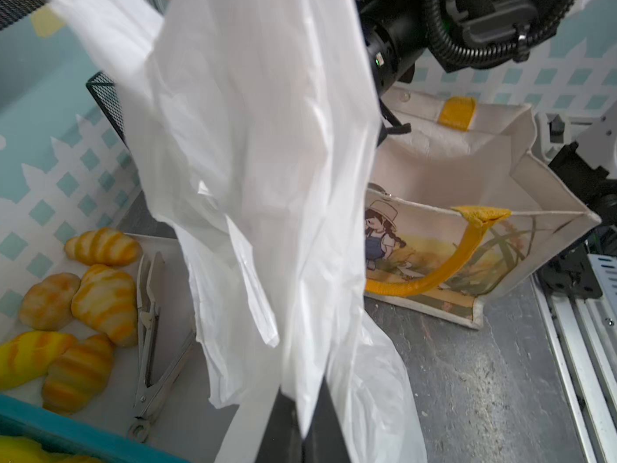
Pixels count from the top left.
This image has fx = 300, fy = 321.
Prompt: Depth of the surface at 354,447 from the viewer? Answer in m.
Response: The camera depth at the surface at 354,447 is 0.155 m.

Prompt: Depth reading at the surface at 616,150? Answer in m.
Response: The surface at 616,150 lies at roughly 0.328 m from the camera.

Prompt: Estimate the distance from the camera to the surface at 510,12. Answer in m.
Response: From the lens, the surface at 510,12 is about 0.189 m away.

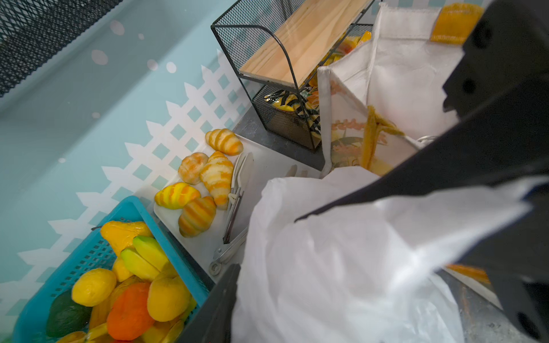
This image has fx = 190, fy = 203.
Prompt: Depth of the surface at 92,257 from the viewer? Answer in m.
Response: The camera depth at the surface at 92,257 is 0.380 m.

Prompt: Depth reading at the surface at 105,303? Answer in m.
Response: The surface at 105,303 lies at roughly 0.354 m from the camera.

Prompt: Estimate the distance from the camera to the surface at 221,72. Answer in m.
Response: From the lens, the surface at 221,72 is about 0.523 m away.

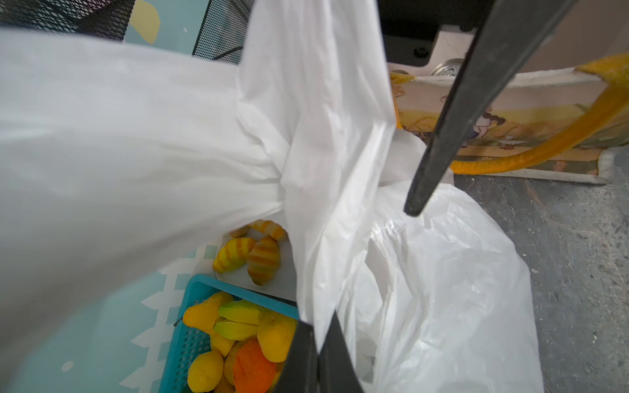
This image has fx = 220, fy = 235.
Prompt: Depth of the surface at 147,27 from the viewer? Answer in m.
Response: The camera depth at the surface at 147,27 is 0.423 m.

Prompt: Depth reading at the surface at 570,122? Answer in m.
Response: The surface at 570,122 lies at roughly 0.219 m from the camera.

Prompt: Estimate the distance from the camera to the surface at 183,284. Answer in m.
Response: From the lens, the surface at 183,284 is about 0.469 m away.

